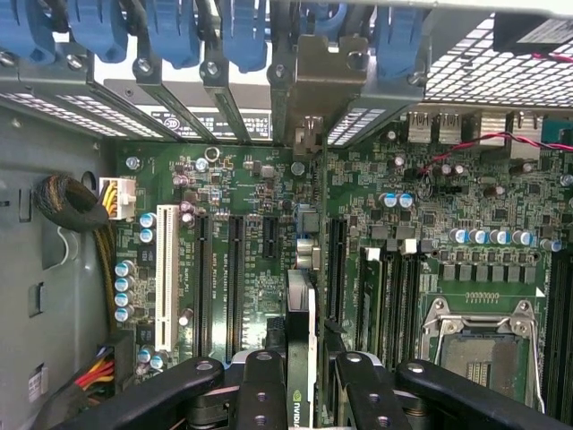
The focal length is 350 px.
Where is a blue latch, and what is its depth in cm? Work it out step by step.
Pixel: (241, 26)
Edges: (222, 37), (264, 35)
Apparent size = √((264 - 222)² + (37 - 35)²) = 42 px
True size ≈ 1.1 cm
Depth = focal length · true size / apparent size = 350 · 1.1 / 42 = 9.2 cm
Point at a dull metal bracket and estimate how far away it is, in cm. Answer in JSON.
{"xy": [314, 85], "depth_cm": 10.3}
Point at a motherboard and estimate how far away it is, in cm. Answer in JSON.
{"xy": [447, 206], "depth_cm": 22.0}
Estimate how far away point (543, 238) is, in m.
0.222
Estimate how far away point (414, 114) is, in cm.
19.8
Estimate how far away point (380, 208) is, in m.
0.219
